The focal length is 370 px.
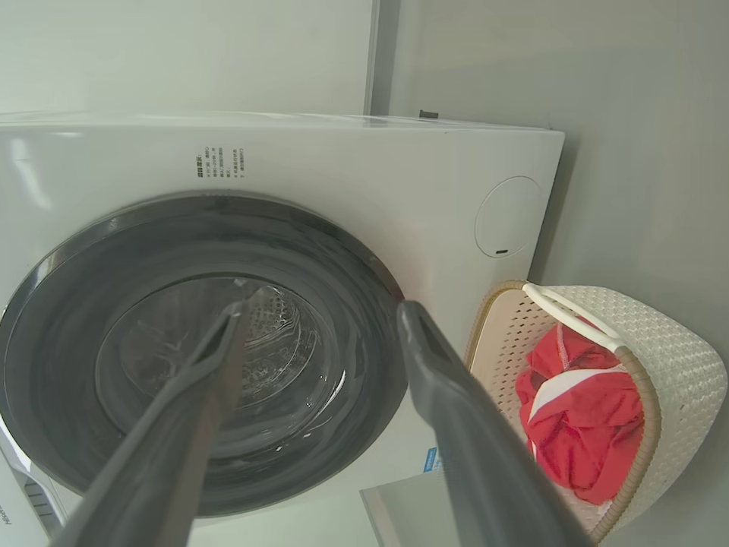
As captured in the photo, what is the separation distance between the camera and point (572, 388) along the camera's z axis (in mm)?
425

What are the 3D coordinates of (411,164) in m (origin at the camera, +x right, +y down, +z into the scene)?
(0.055, -0.128, 0.459)

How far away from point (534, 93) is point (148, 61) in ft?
2.624

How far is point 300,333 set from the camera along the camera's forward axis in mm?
507

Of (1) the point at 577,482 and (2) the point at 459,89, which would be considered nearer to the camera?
(1) the point at 577,482

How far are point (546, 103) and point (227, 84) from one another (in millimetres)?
700

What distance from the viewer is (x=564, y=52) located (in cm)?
53.4

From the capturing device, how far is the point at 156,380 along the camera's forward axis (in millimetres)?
473

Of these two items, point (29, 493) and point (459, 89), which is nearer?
point (29, 493)

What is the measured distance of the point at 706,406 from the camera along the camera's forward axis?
1.107 ft

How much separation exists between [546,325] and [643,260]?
12.6 cm

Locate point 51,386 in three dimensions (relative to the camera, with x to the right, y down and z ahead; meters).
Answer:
(-0.347, 0.124, 0.377)

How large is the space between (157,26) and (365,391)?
0.887 meters

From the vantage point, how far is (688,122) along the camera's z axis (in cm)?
39.3

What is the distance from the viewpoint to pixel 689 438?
1.072ft

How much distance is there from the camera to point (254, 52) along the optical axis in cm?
88.8

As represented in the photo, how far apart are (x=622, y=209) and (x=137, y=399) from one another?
0.655m

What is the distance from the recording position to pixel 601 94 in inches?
19.04

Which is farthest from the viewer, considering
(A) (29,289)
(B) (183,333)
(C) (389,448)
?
(C) (389,448)

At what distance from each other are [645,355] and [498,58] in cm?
54.2

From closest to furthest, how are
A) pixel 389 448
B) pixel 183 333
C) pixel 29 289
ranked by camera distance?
pixel 29 289 < pixel 183 333 < pixel 389 448

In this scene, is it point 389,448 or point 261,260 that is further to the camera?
point 389,448

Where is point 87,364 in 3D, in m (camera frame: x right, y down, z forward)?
(-0.319, 0.104, 0.400)
